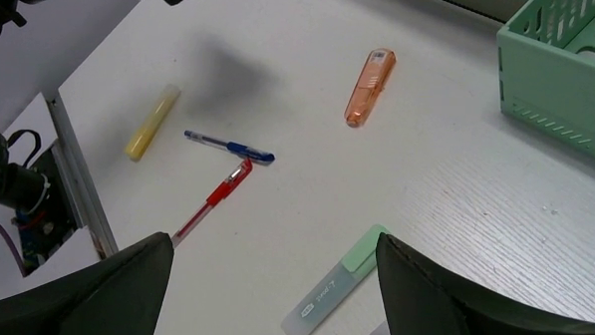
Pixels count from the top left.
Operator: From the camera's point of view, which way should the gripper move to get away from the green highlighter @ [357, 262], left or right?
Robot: left
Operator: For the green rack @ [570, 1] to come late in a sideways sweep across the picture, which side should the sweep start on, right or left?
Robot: left
